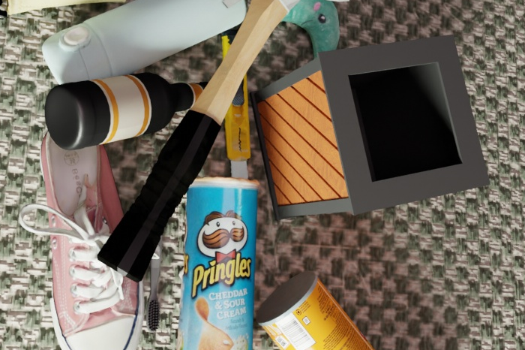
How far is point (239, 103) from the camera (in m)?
0.727
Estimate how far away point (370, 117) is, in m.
0.611
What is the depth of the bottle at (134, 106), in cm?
66.0
